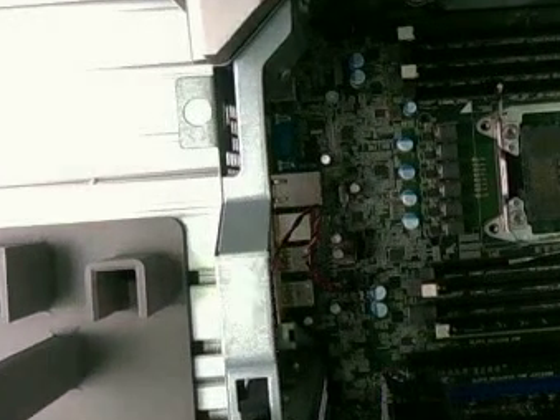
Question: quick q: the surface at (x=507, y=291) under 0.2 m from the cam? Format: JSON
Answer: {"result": false}

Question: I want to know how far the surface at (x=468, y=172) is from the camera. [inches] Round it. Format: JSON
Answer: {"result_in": 14}

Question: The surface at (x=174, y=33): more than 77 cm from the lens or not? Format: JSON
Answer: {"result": false}

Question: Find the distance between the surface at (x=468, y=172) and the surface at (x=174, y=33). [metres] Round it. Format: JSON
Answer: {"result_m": 0.18}

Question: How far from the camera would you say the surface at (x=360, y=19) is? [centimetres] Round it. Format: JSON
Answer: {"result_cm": 34}

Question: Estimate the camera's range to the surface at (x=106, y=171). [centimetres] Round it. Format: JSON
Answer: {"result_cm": 39}

